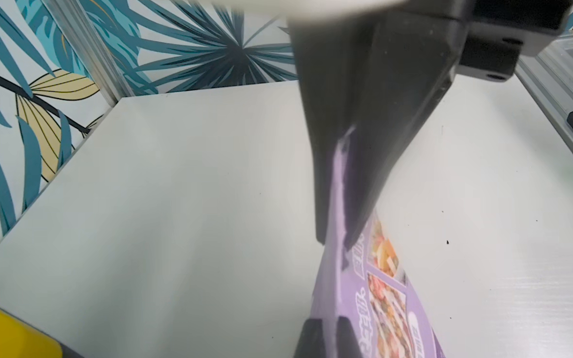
Looking through the camera, the point at column 438, row 76 is about 8.2 centimeters away.
Looking through the camera, the pouch at column 384, row 309 is about 14.0 centimeters away.
Looking through the camera, the point at column 61, row 236 is about 44.8 centimeters away.
Looking through the camera, the point at column 425, row 209 is about 34.7 centimeters away.
Looking through the camera, the point at column 564, row 295 is about 26.1 centimeters away.
Looking through the camera, the point at column 454, row 54 is about 8.0 centimeters away.
Of the point at column 456, row 36 and the point at column 41, row 124, the shallower in depth is the point at column 456, row 36.
The segment joining the pouch at column 384, row 309 and the point at column 456, row 36 has a length of 10.7 centimeters.
